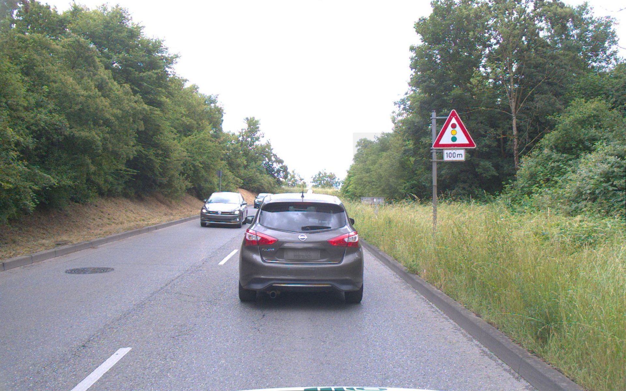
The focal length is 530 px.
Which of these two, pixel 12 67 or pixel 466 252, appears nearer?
pixel 466 252

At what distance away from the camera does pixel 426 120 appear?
103ft

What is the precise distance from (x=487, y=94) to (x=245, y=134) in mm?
52610

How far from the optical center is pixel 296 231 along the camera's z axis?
7.01 m

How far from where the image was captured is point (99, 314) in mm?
6595

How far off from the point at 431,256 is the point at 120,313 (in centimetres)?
500

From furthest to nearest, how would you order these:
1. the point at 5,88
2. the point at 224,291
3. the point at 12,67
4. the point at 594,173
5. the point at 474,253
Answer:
the point at 594,173, the point at 12,67, the point at 5,88, the point at 224,291, the point at 474,253

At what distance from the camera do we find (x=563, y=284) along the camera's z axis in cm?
478

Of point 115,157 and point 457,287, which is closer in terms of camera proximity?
point 457,287

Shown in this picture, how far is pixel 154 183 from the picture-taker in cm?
2985

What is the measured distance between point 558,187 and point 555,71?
618 inches

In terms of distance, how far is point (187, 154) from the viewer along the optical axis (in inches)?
1184

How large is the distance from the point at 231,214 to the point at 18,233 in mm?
9879

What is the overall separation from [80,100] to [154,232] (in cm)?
543

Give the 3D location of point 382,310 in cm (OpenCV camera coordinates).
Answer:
(87, 152, 713)

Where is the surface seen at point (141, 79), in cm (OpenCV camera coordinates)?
(-819, -495, 2438)

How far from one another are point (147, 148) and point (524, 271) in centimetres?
2577

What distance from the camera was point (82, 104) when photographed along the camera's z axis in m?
14.8

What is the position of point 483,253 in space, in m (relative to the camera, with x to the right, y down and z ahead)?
(2.23, 0.78, 7.10)

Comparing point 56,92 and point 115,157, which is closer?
point 56,92

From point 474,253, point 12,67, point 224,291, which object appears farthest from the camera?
point 12,67

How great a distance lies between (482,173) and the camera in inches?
1276

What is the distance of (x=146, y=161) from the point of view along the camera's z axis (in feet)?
82.9
